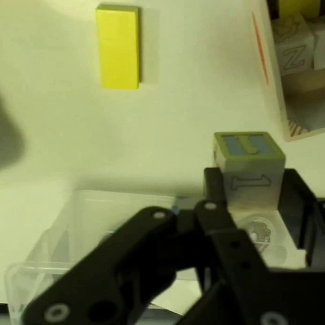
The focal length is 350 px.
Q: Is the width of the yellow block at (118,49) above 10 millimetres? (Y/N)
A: Y
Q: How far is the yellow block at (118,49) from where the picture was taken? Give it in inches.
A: The yellow block at (118,49) sits about 10.2 inches away.
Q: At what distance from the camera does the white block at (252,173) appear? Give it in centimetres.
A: Close to 15.9 centimetres.
